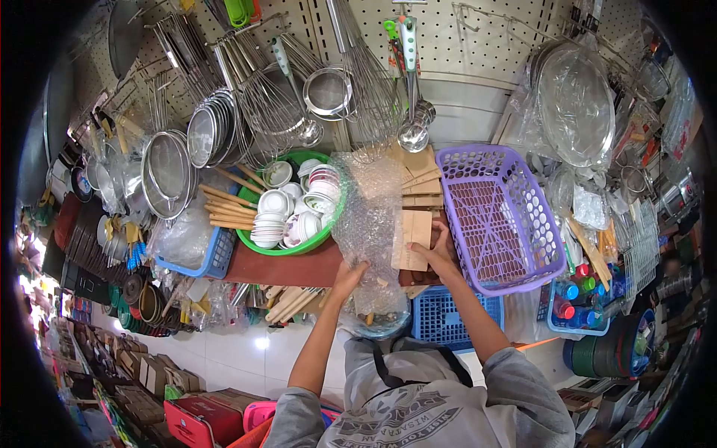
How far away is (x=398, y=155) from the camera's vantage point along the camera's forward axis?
0.595 m

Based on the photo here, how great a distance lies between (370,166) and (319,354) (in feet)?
1.477

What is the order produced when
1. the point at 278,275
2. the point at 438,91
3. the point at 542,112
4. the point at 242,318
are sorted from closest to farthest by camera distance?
the point at 542,112 < the point at 438,91 < the point at 278,275 < the point at 242,318

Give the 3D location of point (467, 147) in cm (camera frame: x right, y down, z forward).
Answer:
(31.9, -25.0, 66.0)

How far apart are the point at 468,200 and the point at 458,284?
37.2cm

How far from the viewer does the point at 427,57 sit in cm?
39.8

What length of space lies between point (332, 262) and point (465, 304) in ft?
1.229

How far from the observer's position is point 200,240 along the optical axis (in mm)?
597

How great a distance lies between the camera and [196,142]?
37.5 centimetres

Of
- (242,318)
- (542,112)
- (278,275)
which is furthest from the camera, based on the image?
(242,318)

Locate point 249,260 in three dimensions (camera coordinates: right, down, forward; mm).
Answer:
(-389, 115, 678)

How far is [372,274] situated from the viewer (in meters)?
0.547

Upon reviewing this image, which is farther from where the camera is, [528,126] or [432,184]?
[432,184]

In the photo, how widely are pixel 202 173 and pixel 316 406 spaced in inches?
31.60

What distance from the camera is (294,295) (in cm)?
96.7

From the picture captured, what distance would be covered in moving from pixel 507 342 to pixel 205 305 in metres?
1.221

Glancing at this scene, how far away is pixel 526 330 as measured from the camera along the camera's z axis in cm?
78.9

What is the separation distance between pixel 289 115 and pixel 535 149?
545 mm

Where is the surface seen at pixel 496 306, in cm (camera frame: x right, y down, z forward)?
(59.2, 37.1, 89.5)

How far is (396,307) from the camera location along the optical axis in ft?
3.032

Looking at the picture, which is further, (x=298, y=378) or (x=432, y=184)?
(x=432, y=184)

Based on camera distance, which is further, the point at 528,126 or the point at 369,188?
the point at 369,188

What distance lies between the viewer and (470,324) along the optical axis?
41.1 cm
